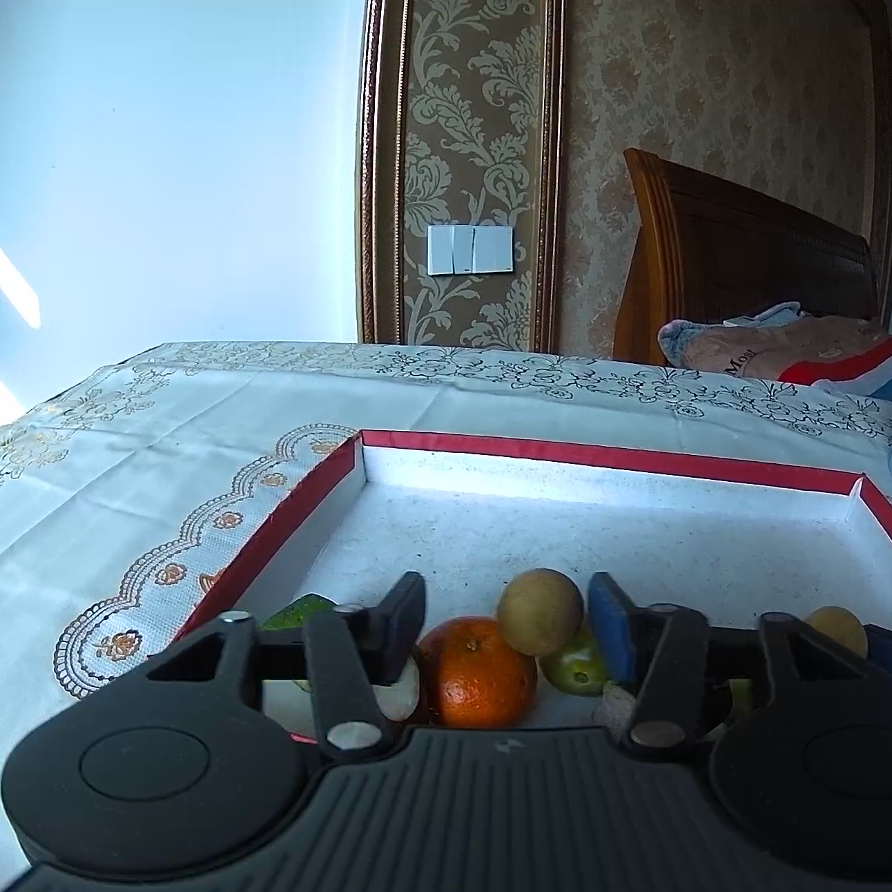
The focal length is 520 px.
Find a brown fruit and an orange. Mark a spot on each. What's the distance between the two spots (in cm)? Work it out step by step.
Brown fruit: at (539, 609), depth ≈ 15.7 cm
Orange: at (477, 672), depth ≈ 15.2 cm
Offset across the image ≈ 2.7 cm
Depth offset = 15.7 − 15.2 = 0.5 cm
Straight-line distance = √(offset across the image² + depth offset²) = √(2.7² + 0.5²) = 2.7 cm
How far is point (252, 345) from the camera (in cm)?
61.0
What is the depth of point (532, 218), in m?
0.94
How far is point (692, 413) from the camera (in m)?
0.44
